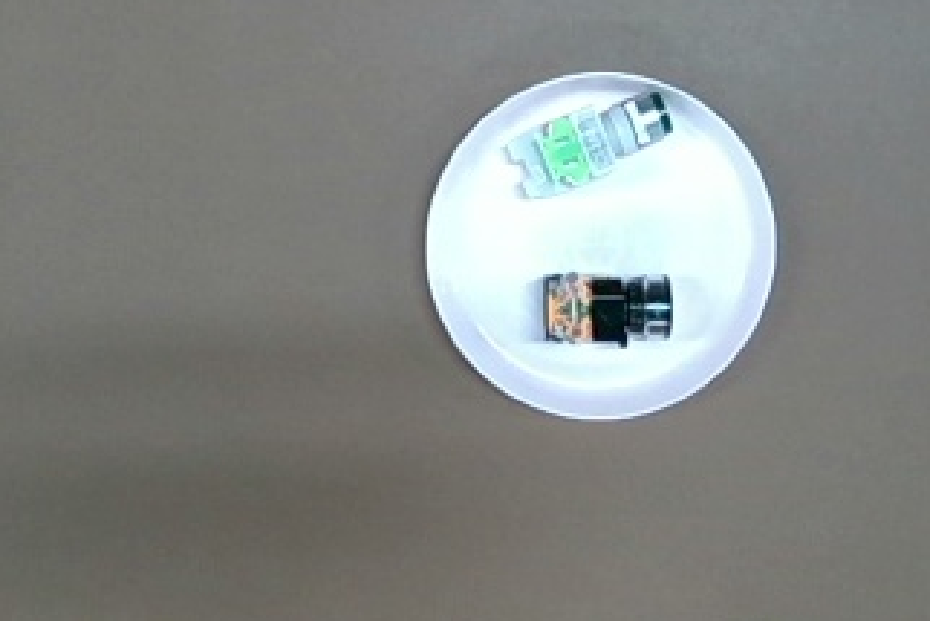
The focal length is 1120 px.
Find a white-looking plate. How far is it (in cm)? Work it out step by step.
Position in the image: (685, 209)
Edges: (428, 245), (775, 245)
Size in pixels = 775 - 428 = 347 px
Physical size ≈ 18.3 cm
Distance = focal length * physical size / size in pixels = 1120 * 18.3 / 347 = 59.1 cm
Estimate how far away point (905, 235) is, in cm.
60.1
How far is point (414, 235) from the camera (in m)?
0.610
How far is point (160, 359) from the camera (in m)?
0.621
